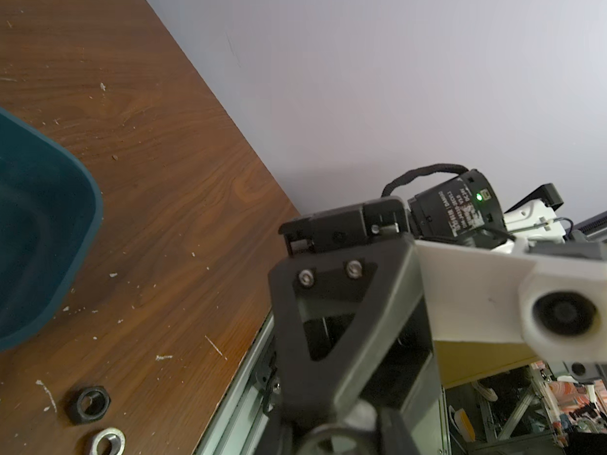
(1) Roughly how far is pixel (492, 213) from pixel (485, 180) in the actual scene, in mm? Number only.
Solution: 21
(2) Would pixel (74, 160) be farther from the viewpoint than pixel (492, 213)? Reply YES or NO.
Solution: YES.
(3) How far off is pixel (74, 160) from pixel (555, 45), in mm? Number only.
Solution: 631
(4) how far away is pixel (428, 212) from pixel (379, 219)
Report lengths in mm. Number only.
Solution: 78
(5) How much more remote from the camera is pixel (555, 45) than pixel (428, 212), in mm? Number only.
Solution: 248
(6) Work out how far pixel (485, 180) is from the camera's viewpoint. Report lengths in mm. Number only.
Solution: 208
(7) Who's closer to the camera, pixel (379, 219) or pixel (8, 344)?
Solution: pixel (379, 219)
